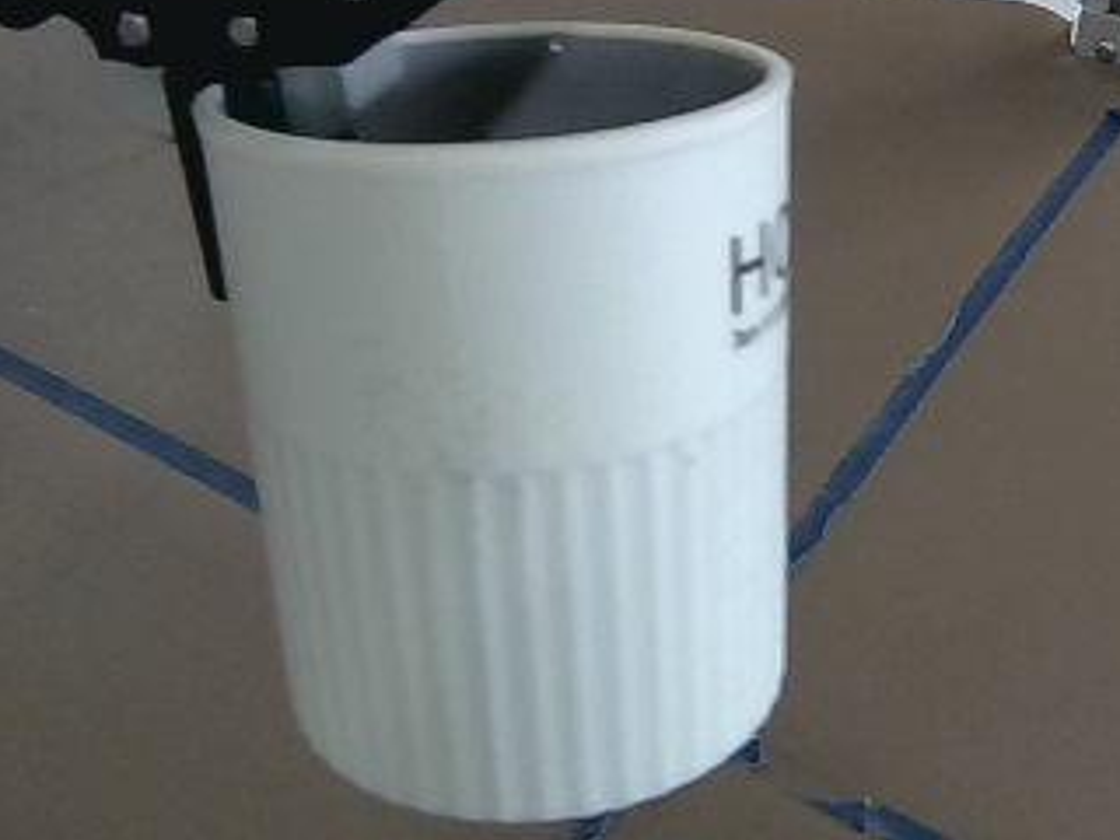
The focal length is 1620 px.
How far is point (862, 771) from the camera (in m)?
0.41
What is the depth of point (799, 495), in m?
0.49
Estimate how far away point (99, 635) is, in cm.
45.3
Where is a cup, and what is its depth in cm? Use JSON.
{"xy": [502, 250], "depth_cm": 19.0}
